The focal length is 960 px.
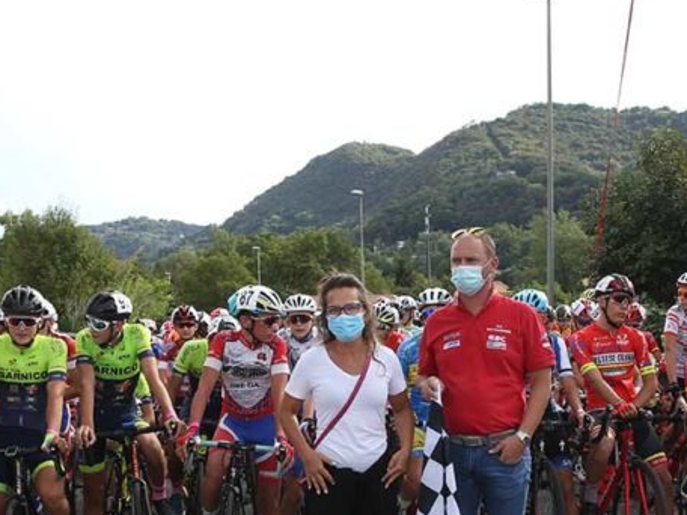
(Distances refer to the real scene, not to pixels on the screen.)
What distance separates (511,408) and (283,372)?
77.0 inches

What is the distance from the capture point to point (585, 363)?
22.7 feet

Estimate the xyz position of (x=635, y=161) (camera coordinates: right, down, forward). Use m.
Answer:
(8.42, -2.74, 27.59)

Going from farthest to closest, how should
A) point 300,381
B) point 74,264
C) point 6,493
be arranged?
point 74,264
point 6,493
point 300,381

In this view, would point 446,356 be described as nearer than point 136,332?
Yes

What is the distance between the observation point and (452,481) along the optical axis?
465cm

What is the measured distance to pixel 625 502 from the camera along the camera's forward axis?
6406 mm

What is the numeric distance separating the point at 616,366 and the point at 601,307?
469mm

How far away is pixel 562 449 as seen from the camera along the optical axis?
22.0ft

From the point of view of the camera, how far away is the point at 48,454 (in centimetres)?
598

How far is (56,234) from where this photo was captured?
5271 centimetres

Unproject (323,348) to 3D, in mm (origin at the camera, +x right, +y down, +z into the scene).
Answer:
(-102, 465, 4845)

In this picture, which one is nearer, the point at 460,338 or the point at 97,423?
the point at 460,338

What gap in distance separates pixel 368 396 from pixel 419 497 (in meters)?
0.57

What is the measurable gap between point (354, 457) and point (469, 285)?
1.02m

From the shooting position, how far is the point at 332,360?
15.8 ft

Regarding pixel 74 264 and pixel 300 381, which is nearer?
pixel 300 381

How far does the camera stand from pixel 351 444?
468 centimetres

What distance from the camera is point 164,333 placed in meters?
14.1

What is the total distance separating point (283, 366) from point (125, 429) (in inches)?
48.2

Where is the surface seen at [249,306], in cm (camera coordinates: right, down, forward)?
(-66, 35, 679)

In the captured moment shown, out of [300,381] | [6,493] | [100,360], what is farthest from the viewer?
[100,360]

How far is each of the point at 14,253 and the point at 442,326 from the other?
51729 mm
